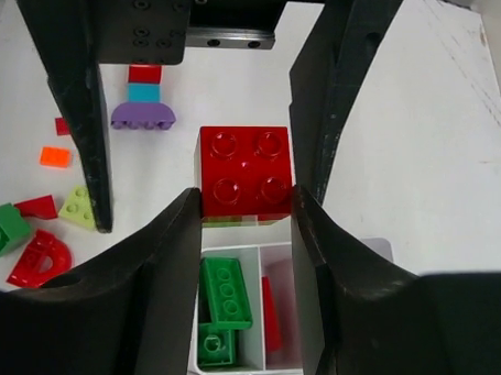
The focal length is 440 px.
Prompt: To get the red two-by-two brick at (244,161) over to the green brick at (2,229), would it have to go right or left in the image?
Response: Left.

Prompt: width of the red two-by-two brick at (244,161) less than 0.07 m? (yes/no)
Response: Yes.

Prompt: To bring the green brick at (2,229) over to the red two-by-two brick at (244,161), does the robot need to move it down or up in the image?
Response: Up.

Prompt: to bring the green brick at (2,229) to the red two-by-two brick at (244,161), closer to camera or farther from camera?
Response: Closer.

